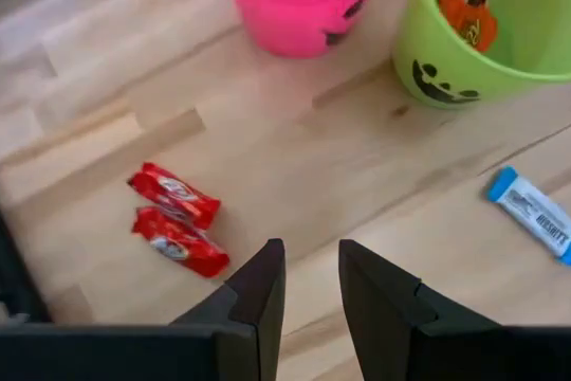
Is the blue-and-white candy less than 100 mm from the gripper's fingertips? (Y/N) N.
